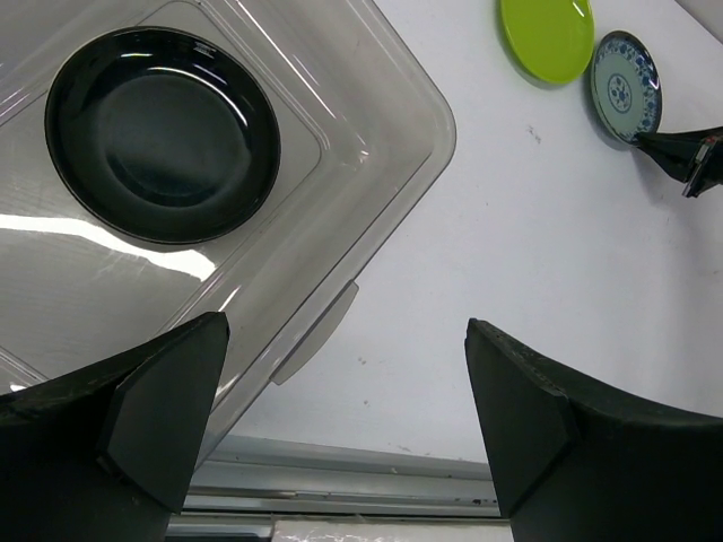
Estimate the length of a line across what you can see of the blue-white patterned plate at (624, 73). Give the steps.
True size ≈ 13.6 cm
Edge pixels: (611, 33), (637, 134)
Apparent size = sqrt((637 - 611)^2 + (134 - 33)^2) = 104 px
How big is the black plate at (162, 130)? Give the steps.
True size ≈ 14.6 cm
Edge pixels: (107, 223), (216, 49)
Apparent size = sqrt((216 - 107)^2 + (223 - 49)^2) = 205 px
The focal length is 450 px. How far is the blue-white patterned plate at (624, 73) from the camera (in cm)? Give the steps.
Depth = focal length * true size / apparent size = 450 * 13.6 / 104 = 58.8 cm
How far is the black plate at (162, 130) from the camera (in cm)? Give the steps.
Depth = focal length * true size / apparent size = 450 * 14.6 / 205 = 32.0 cm
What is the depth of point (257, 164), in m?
0.334
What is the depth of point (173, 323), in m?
0.350
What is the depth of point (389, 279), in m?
0.437
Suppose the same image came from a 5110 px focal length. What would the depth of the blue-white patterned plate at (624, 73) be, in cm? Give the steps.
Depth = focal length * true size / apparent size = 5110 * 13.6 / 104 = 668.2 cm
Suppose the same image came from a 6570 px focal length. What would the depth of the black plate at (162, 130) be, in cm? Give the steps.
Depth = focal length * true size / apparent size = 6570 * 14.6 / 205 = 467.9 cm
